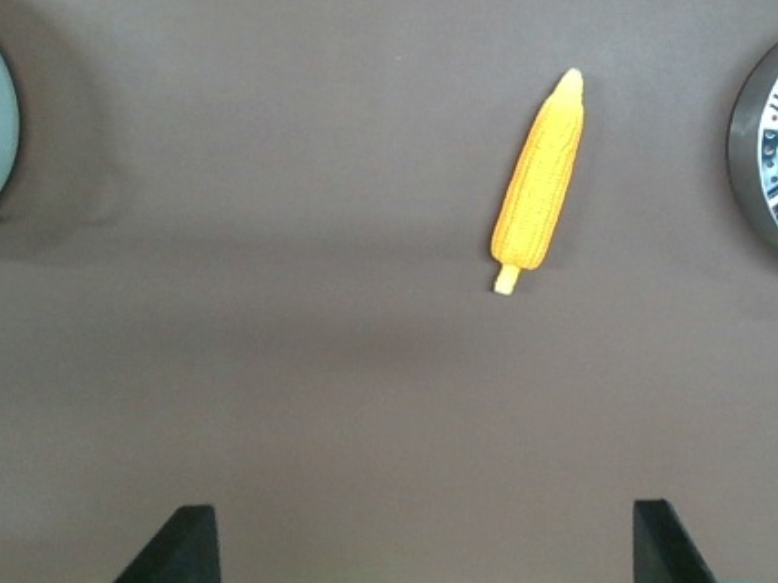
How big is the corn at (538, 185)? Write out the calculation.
True size: about 21.0 cm
Edge pixels: (502, 294), (577, 71)
Size in the image = sqrt((577 - 502)^2 + (294 - 71)^2) = 235 px
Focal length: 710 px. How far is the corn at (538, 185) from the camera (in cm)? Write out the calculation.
Distance = focal length * true size / size in the image = 710 * 21.0 / 235 = 63.4 cm
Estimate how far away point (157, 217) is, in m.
0.670
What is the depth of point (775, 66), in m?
0.584
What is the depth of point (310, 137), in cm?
65.2
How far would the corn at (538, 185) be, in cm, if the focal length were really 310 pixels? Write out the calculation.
Distance = focal length * true size / size in the image = 310 * 21.0 / 235 = 27.7 cm
